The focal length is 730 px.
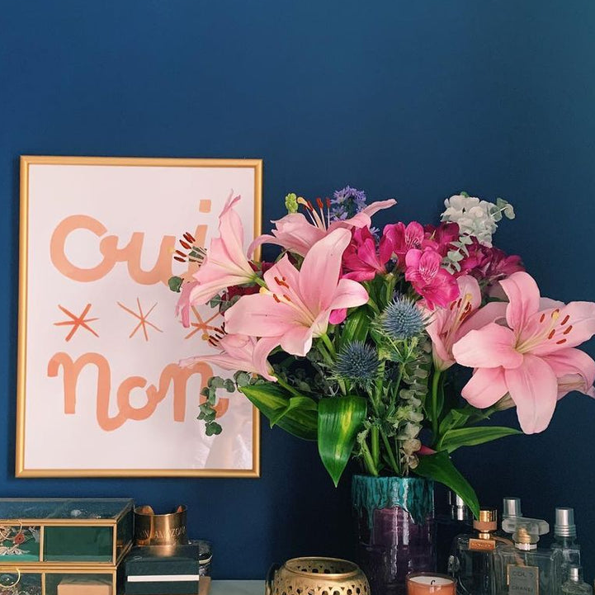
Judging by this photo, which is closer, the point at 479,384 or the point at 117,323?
the point at 479,384

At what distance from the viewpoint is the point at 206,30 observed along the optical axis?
1.32 meters

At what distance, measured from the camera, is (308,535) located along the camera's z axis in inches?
49.0

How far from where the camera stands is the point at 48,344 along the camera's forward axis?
1.24 m

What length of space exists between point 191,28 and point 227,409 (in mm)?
676

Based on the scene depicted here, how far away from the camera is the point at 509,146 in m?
1.34

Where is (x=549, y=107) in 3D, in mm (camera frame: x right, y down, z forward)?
(443, -333, 1343)

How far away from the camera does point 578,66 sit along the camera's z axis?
4.43 feet

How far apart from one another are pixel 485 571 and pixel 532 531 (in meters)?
0.09

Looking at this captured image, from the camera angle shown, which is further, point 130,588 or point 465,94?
point 465,94

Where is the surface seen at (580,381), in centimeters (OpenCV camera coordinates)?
(39, 12, 104)

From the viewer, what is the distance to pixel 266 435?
1.26 m

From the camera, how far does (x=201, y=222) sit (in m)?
1.27

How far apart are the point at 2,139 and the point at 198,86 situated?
0.36 metres

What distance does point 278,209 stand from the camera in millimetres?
1299

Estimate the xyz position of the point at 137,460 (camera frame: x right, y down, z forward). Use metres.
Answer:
(-0.27, 0.28, 1.22)

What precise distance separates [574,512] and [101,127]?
1.06m

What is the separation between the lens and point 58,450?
1217mm

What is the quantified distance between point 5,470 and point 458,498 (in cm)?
76

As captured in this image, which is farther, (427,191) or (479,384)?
(427,191)

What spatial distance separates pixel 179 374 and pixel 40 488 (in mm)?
314
